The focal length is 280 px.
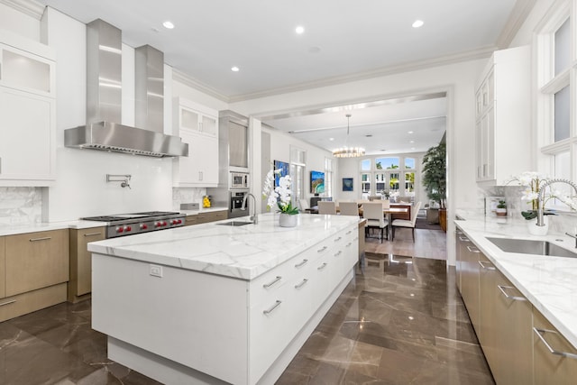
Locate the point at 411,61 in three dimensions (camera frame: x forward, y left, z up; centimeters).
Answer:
(446, -197, 209)

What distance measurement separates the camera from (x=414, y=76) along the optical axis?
4.56 m

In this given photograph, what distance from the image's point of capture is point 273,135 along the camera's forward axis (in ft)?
28.0

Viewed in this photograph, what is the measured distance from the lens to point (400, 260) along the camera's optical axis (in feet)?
15.4

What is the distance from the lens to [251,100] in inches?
236

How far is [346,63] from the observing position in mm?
4539

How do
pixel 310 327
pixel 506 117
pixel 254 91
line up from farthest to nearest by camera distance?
pixel 254 91
pixel 506 117
pixel 310 327

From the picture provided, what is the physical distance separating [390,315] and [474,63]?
12.8ft

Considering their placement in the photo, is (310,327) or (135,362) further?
(310,327)

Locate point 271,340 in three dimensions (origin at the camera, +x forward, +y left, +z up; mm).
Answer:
(1560, 93, -827)

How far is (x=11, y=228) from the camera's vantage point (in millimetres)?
2666

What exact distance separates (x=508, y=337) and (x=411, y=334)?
3.47ft

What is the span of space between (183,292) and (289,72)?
433 centimetres

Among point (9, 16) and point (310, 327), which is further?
point (9, 16)

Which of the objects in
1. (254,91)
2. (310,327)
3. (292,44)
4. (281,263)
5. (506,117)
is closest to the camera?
(281,263)

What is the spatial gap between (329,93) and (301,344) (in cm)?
438

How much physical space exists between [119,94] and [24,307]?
2.60 meters

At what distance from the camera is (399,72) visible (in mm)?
4641

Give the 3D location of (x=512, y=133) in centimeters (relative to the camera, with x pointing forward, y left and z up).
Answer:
(283, -227, 59)

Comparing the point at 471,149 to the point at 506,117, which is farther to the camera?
the point at 471,149

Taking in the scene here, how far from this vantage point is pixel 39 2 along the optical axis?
302cm

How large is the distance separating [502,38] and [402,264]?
3.43m

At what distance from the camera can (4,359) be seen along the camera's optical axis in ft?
6.49
